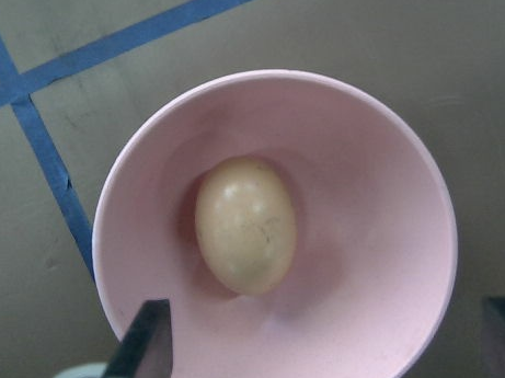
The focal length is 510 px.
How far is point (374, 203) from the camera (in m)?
0.222
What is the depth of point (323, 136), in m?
0.220
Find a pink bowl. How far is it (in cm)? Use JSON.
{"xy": [357, 308], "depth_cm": 22.1}
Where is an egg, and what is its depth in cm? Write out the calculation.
Location: (244, 214)
Endpoints: (245, 157), (245, 294)
Apparent span = 294 - 157 = 137 px
Physical span ≈ 5.7 cm
Distance from the camera = focal length × physical span / apparent span = 510 × 5.7 / 137 = 21.2 cm
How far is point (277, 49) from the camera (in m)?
0.235
